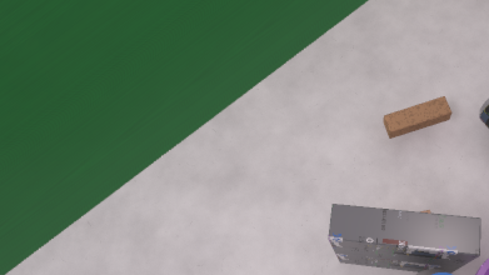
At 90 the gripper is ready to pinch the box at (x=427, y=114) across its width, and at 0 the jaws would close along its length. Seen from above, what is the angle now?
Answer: 17 deg
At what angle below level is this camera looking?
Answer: 63 deg
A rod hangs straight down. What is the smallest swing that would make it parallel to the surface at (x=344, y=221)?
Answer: 90 deg
